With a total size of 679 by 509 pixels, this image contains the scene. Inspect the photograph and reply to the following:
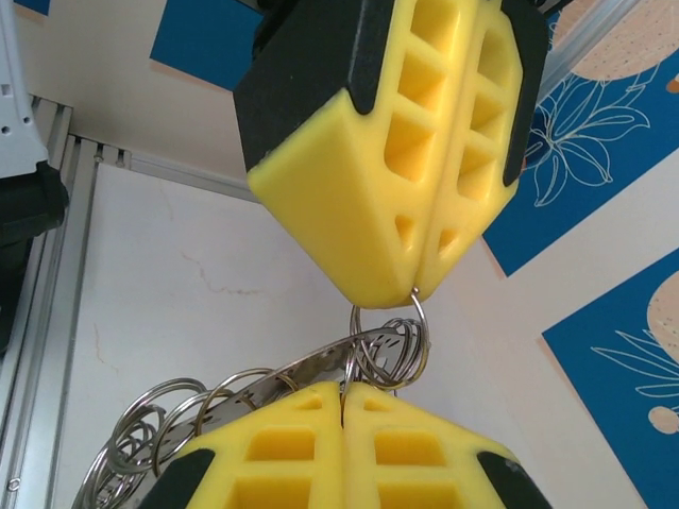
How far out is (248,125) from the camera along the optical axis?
9.4 cm

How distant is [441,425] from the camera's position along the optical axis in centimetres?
7.2

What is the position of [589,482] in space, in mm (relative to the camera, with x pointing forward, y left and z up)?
(644, -388, -355)

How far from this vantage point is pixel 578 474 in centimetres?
65.7

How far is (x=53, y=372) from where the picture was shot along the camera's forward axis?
1.313ft

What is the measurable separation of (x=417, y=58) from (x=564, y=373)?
0.76 meters

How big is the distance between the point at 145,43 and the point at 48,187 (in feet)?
1.08

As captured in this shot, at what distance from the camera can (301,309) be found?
634 millimetres

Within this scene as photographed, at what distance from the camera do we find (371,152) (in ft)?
0.23

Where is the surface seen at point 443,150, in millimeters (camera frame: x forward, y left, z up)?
(78, -20, 20)

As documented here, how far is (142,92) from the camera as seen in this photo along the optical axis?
2.089ft

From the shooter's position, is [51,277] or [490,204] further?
[51,277]

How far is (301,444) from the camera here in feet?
0.24

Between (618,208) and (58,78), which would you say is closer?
(58,78)

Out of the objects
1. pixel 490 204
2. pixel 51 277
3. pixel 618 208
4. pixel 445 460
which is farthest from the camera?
pixel 618 208

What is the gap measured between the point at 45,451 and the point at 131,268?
22.1cm

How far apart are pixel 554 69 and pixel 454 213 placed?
855mm
